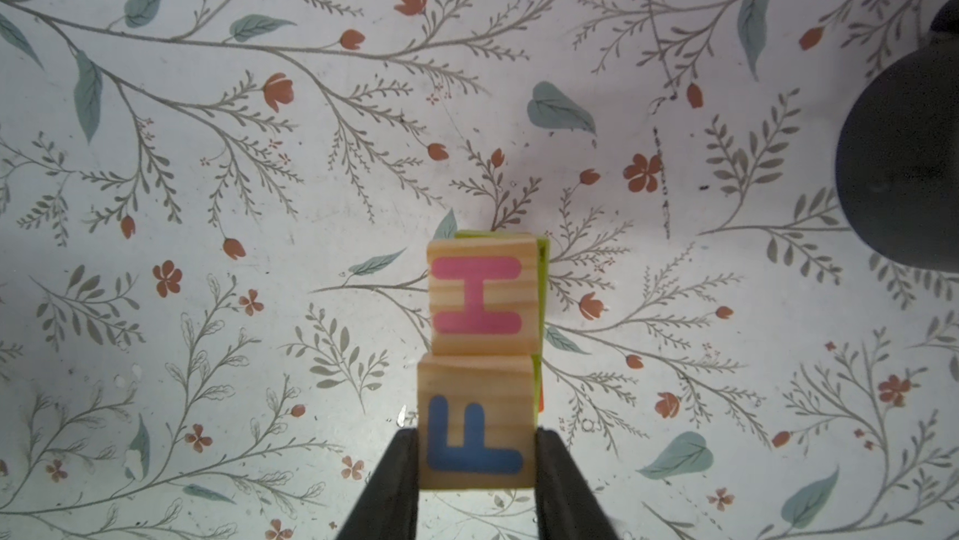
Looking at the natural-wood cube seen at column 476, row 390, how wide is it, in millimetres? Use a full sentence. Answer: The natural-wood cube seen at column 476, row 390 has a width of 28 mm.
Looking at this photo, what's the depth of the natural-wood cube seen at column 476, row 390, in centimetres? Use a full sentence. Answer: Seen from the camera, the natural-wood cube seen at column 476, row 390 lies at a depth of 9.1 cm.
